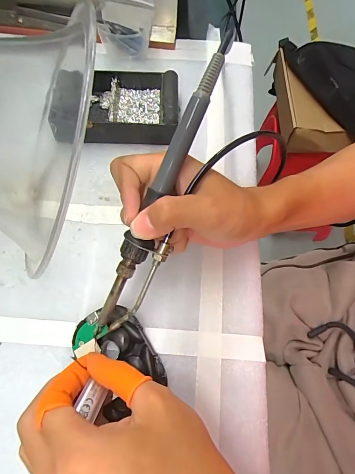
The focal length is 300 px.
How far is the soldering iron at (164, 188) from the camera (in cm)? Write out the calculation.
Opposite edges: (232, 29), (97, 332)
Actual size across the line of sight: about 23.0 cm
Size in the image = sqrt((232 - 97)^2 + (332 - 29)^2) = 332 px
Depth = focal length * actual size / size in the image = 300 * 23.0 / 332 = 20.8 cm
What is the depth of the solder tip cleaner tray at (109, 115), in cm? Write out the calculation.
Opposite edges: (50, 107), (178, 107)
Actual size across the line of sight: about 13.7 cm
Size in the image = 178 - 50 = 128 px
Depth = focal length * actual size / size in the image = 300 * 13.7 / 128 = 32.1 cm
